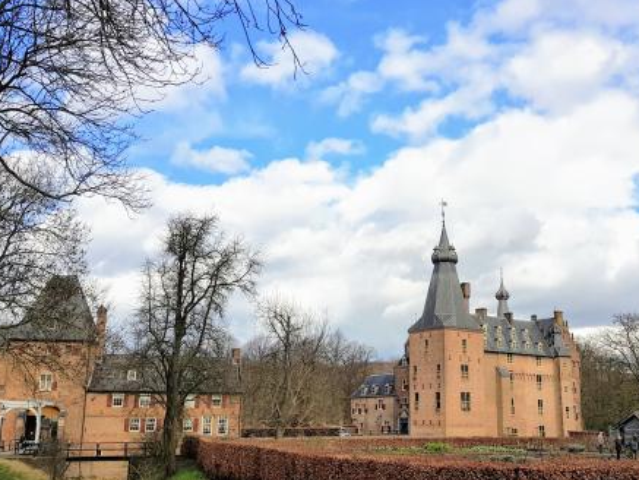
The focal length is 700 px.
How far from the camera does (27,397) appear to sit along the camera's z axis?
43.8 m

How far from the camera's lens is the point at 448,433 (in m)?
54.7

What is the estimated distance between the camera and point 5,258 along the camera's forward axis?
23.8 meters

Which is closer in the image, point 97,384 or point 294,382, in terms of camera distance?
point 97,384

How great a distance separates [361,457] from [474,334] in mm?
42959

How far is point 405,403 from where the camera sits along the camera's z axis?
71.5m

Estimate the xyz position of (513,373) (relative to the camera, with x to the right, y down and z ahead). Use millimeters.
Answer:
(18246, 12581, 64031)

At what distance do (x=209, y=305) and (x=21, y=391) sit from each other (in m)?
18.6

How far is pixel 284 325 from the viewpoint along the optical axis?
5217cm

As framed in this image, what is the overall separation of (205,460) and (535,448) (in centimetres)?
2275

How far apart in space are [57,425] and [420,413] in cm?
2769

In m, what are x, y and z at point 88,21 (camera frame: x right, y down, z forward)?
(-2.03, -1.93, 6.38)

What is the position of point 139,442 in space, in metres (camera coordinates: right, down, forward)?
(-10.15, 11.52, 40.64)

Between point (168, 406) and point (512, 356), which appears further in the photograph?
point (512, 356)

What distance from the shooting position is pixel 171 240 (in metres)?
33.7

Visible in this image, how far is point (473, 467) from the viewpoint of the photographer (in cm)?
1415

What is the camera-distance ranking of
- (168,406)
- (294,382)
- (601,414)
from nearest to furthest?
(168,406) → (294,382) → (601,414)

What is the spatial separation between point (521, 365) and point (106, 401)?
37.3 metres

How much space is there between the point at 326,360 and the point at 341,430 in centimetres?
1700

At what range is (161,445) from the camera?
113ft

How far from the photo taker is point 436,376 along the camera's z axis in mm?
57177

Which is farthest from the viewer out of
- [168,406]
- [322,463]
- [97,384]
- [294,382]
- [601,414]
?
[601,414]

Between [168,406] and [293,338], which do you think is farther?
[293,338]
